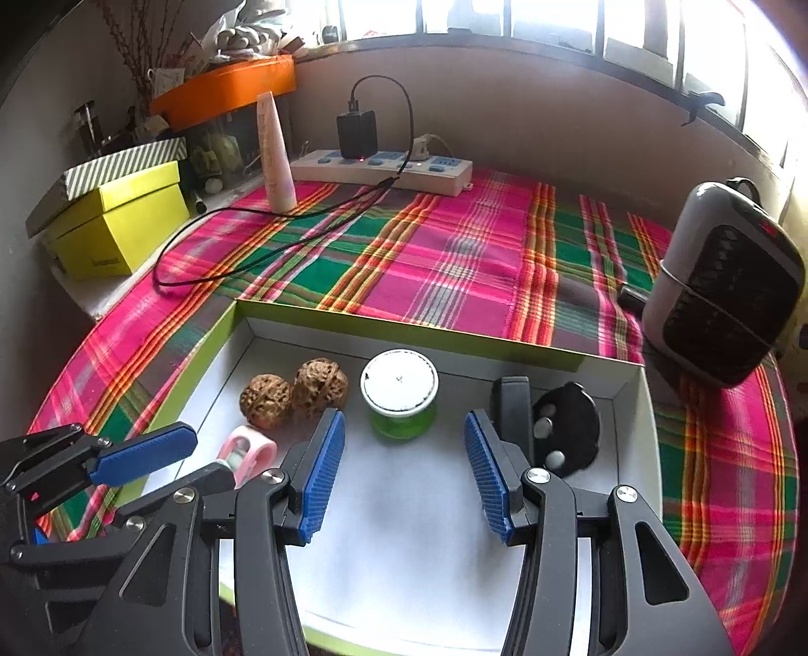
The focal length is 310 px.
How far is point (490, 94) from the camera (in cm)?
34.3
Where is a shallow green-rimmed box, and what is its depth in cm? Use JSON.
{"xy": [405, 568], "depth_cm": 10.8}
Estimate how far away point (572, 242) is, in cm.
26.7
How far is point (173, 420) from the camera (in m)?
0.131
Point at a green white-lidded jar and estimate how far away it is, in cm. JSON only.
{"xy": [399, 381], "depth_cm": 13.4}
